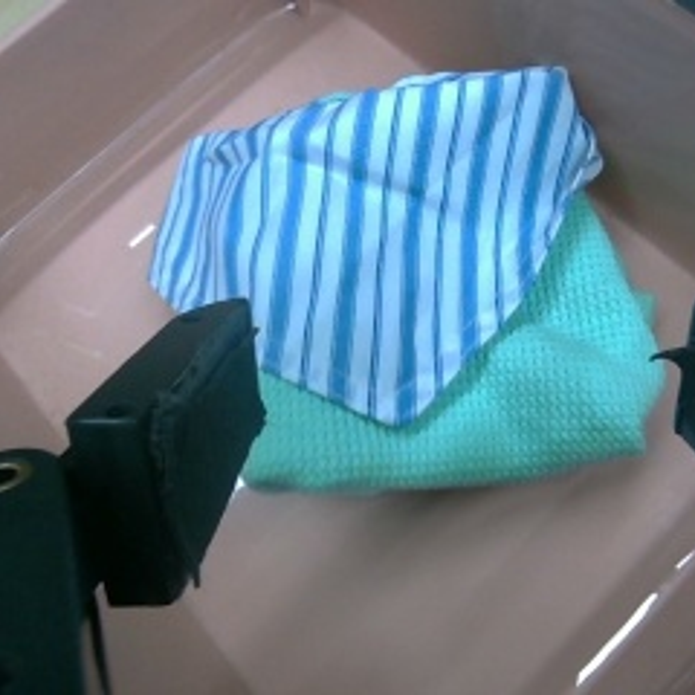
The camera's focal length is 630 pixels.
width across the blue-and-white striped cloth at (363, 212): 8.4 cm.
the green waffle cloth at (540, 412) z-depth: 15.1 cm.
